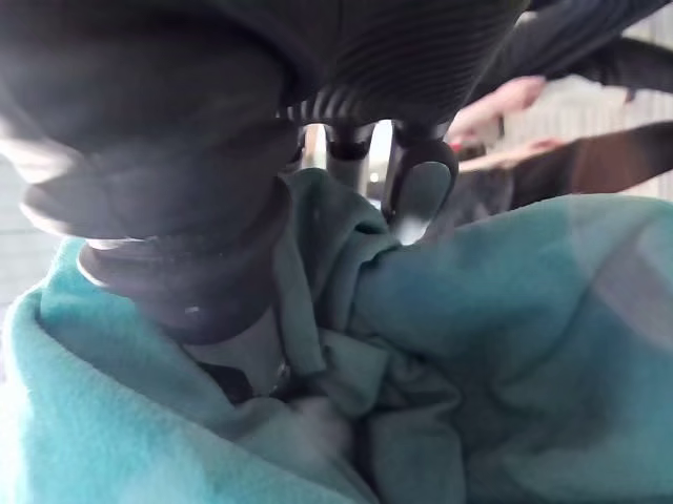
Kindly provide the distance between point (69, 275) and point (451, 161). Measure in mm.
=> 104 millimetres
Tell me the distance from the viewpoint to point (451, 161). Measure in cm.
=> 9.9 centimetres
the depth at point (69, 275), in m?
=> 0.067 metres
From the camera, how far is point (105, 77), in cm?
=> 3.5 centimetres
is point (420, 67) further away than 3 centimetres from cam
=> Yes
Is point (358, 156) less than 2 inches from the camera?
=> No
